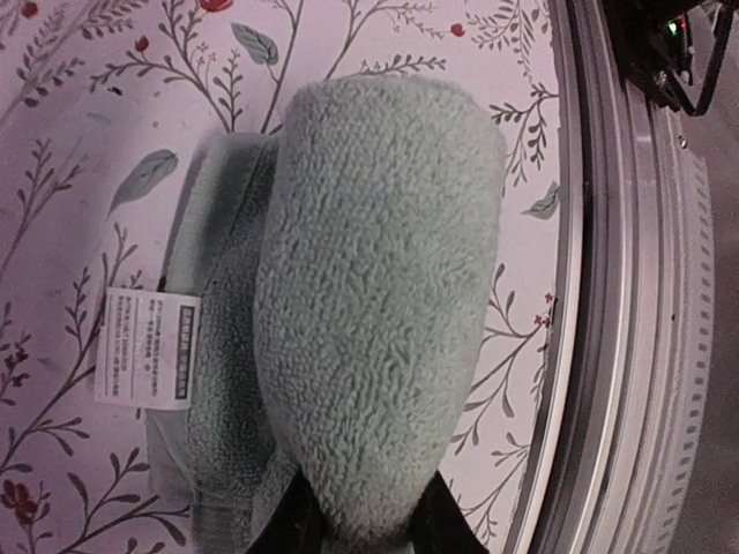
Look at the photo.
Operator: Can you tell me the distance from the gripper's fingers to the small white label?
Robot: 2.8 inches.
